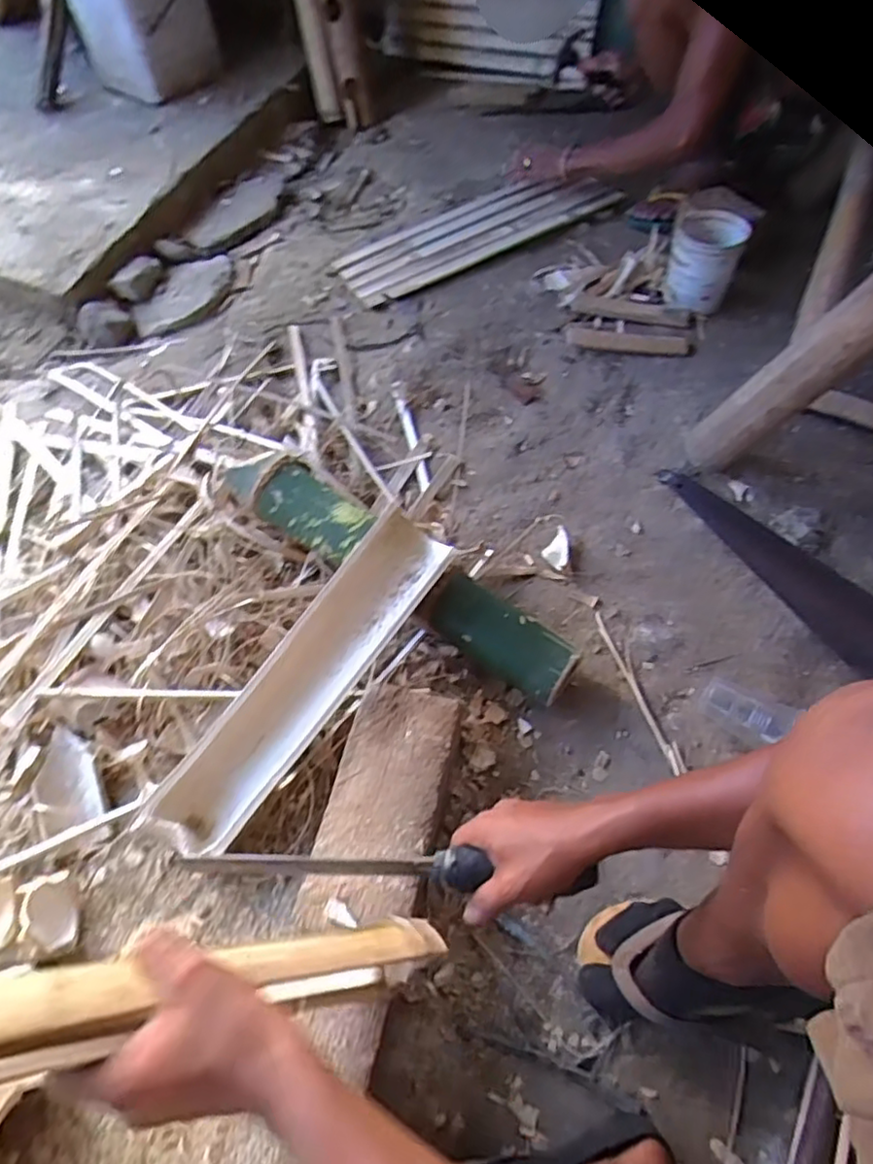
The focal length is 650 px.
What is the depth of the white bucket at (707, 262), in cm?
112.3
